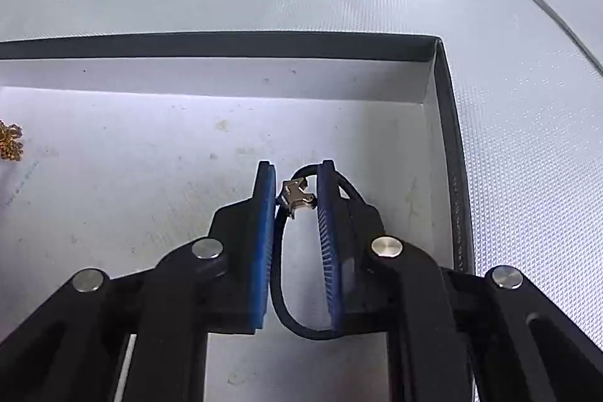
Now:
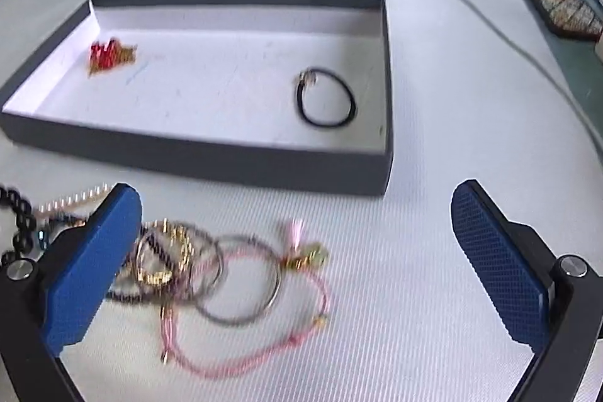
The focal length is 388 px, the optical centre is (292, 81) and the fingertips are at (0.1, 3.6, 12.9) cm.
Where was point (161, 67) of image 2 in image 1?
[60, 170]
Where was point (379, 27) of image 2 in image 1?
[429, 87]
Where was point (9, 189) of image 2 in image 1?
out of view
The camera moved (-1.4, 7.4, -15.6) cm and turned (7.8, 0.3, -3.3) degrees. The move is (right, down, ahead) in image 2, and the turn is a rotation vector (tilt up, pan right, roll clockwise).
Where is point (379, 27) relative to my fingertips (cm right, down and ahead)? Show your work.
In image 1: (429, 87)
Lens distortion: small
With the camera's turn undone = (429, 87) rotated by (-7.8, -0.3, 3.3) degrees = (426, 148)
Shift in y = 148 - 27 = 121 px
Pixels from centre = 148 - 81 = 67 px
Depth = (focal length * move down - pixels from centre * move ahead) / shift = (388 * 7.4 - 67 * (-15.6)) / 121 = (2871.2 - (-1045.2)) / 121 = 3916.4 / 121 = 32.4 cm
Right of the camera: about 7.4 cm
Down from the camera: about -4.6 cm
From the fingertips = (right, down, depth) - fingertips = (7.4, -4.6, 32.4) - (0.1, 3.6, 12.9) = (7.3, -8.2, 19.5) cm
If I closed now, would that point be between the fingertips? no
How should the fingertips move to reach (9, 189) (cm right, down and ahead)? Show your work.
In image 1: out of view, so can't triangulate
Estimated depth: about 20.6 cm
Right of the camera: about -19.5 cm
Down from the camera: about 7.4 cm
From the fingertips = (right, down, depth) - fingertips = (-19.5, 7.4, 20.6) - (0.1, 3.6, 12.9) = (-19.6, 3.8, 7.7) cm
If I closed now, would that point be between the fingertips? no
